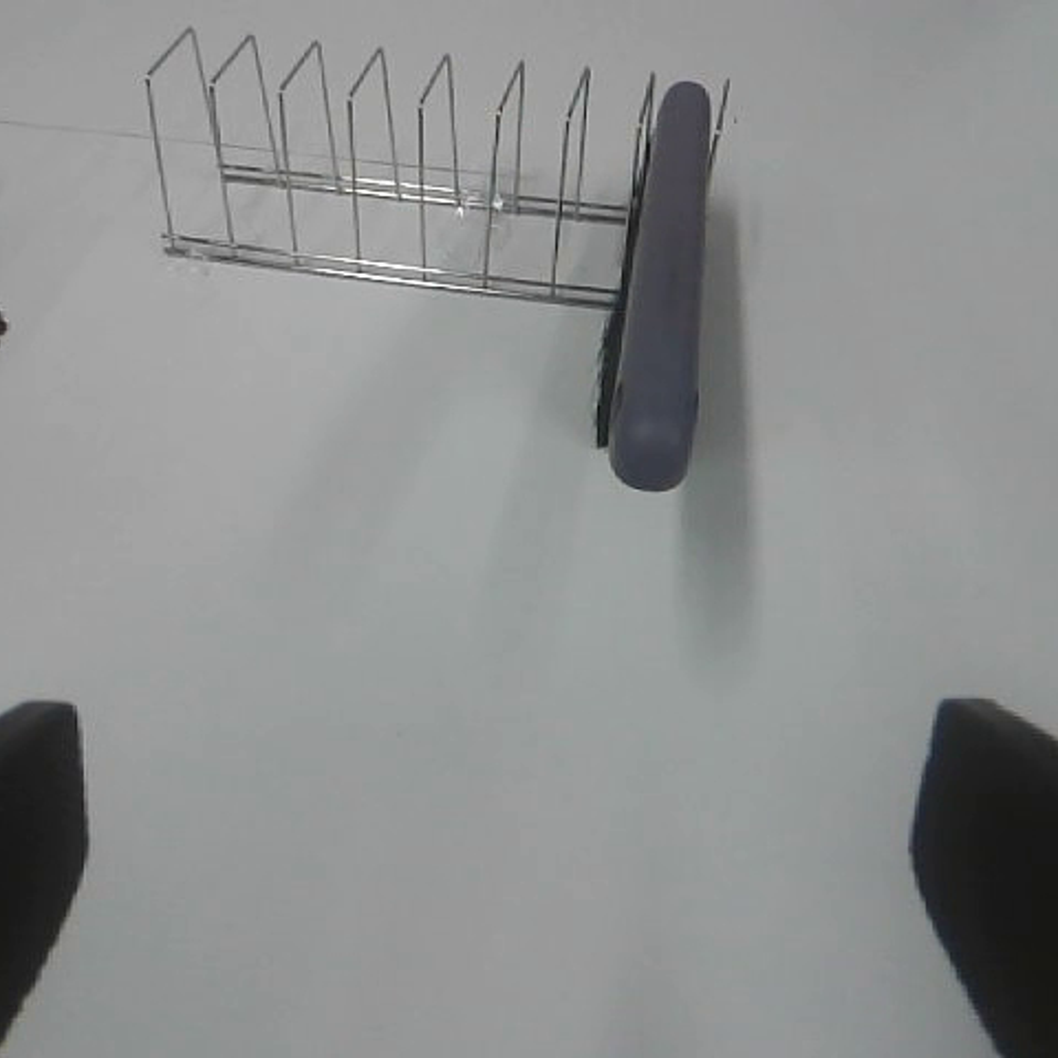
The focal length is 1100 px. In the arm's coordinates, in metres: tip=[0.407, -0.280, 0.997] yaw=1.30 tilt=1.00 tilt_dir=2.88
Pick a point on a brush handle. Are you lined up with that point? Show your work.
Brush handle: at (657, 380)
Going straight down, the gripper lands: below the image
Error right in the image: about 0.052 m
Error up in the image: about 0.194 m
Image right, in the arm's axes = (cos(yaw), sin(yaw)) = (cos(1.30), sin(1.30)) = (0.267, 0.964)
Image up, in the arm's axes = (-sin(yaw), cos(yaw)) = (-0.964, 0.267)
Move = error right * image right + error up * image up = 0.052 * (0.267, 0.964) + 0.194 * (-0.964, 0.267) = (-0.173, 0.102) m
Goal = tip + move = (0.407, -0.280) + (-0.173, 0.102) = (0.234, -0.178) m
Length of the move = sqrt((-0.173)^2 + 0.102^2) = 0.201 m
Lined up (within 0.02 m)? 0.201 >= 0.02, so no
